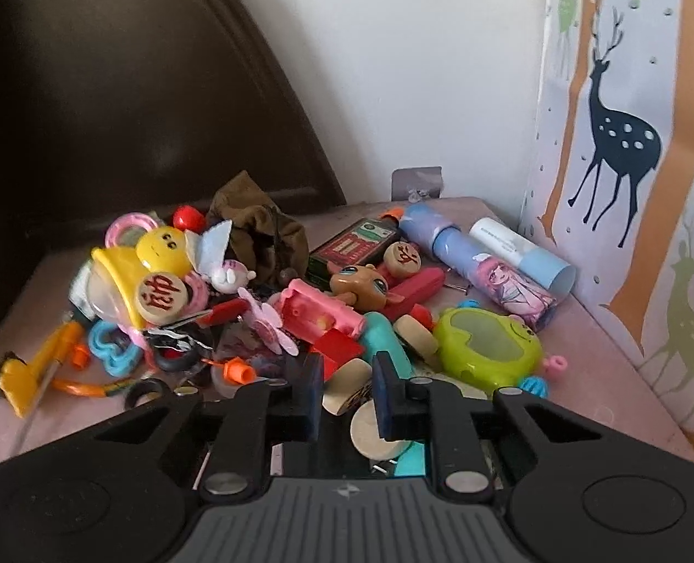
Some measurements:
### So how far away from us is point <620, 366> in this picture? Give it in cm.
21.8 cm

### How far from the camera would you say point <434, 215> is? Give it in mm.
318 mm

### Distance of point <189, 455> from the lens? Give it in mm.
76 mm

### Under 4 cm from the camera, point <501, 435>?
no

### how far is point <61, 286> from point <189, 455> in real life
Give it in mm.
318 mm

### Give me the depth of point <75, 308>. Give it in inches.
9.4 in

